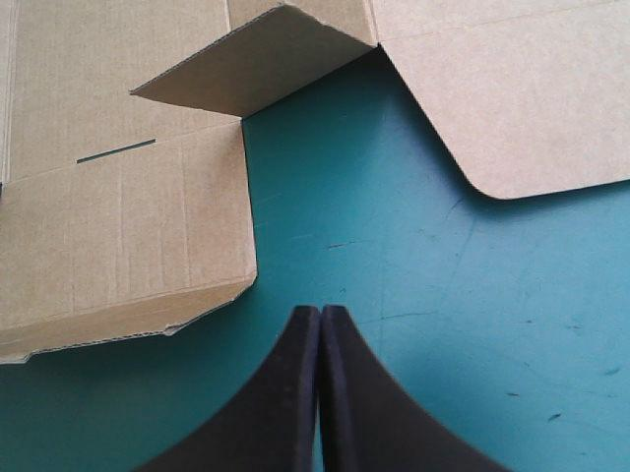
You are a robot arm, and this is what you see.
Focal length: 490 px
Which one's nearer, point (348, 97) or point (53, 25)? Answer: point (348, 97)
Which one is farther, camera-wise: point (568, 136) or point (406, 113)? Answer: point (406, 113)
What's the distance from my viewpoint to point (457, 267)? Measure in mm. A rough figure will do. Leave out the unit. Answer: 229
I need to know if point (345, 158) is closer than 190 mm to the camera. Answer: Nope
